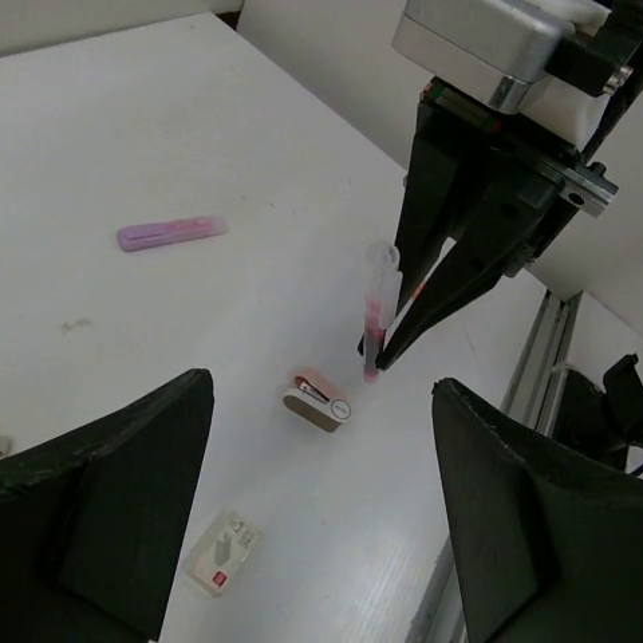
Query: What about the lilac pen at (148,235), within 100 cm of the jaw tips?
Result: Yes
